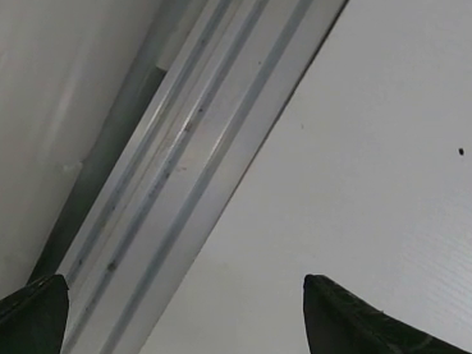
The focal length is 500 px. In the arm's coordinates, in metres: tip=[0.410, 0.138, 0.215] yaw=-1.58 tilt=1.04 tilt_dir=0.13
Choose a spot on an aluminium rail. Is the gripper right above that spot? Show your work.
Aluminium rail: at (197, 148)
Where the gripper would land: (262, 293)
Gap right in the image ≈ -0.047 m
Gap up in the image ≈ 0.110 m
Image right, in the arm's axes = (cos(yaw), sin(yaw)) = (cos(-1.58), sin(-1.58)) = (-0.009, -1.000)
Image up, in the arm's axes = (-sin(yaw), cos(yaw)) = (1.000, -0.009)
Move = gap right × image right + gap up × image up = -0.047 × (-0.009, -1.000) + 0.110 × (1.000, -0.009) = (0.110, 0.046) m
New position = tip + move = (0.410, 0.138) + (0.110, 0.046) = (0.520, 0.184) m
Length of the move = √(0.110² + 0.046²) = 0.119 m
Lined up (within 0.02 m)? 0.119 ≥ 0.02, so no
